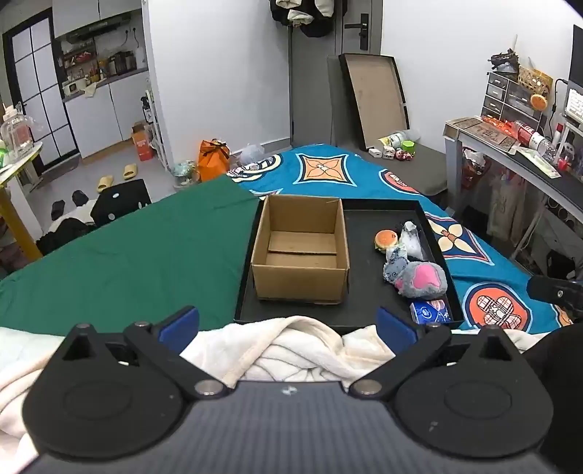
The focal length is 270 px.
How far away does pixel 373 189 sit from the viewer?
2.332 ft

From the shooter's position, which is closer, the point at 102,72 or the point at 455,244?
the point at 455,244

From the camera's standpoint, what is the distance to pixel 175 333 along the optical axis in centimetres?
10.0

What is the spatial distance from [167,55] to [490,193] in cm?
170.8

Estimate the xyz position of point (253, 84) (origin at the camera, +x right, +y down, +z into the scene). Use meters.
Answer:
(-0.222, -1.004, 1.516)

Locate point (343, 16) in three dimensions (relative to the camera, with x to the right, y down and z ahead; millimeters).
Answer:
(290, -1165, 1016)

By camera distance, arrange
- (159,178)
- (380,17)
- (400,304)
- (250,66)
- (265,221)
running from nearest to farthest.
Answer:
1. (400,304)
2. (265,221)
3. (380,17)
4. (250,66)
5. (159,178)

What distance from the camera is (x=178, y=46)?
111.4 cm

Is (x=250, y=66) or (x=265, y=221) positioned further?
(x=250, y=66)

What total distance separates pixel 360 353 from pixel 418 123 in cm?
109.2

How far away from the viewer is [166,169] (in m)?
1.759

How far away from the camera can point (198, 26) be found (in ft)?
3.583

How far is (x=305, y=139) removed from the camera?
1.817 metres

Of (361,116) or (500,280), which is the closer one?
(500,280)

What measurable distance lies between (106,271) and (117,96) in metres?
2.269

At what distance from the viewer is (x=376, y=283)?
1.582 feet

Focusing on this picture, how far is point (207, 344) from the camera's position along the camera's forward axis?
34.5 cm

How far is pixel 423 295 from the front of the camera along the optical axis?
41.2 cm

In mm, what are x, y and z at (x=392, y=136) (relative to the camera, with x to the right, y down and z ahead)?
(420, -420, 965)

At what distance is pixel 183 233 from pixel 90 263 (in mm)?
263

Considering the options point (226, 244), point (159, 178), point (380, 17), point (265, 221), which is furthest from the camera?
point (159, 178)

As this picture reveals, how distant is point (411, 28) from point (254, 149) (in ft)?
3.765

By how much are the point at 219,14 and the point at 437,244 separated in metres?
1.588
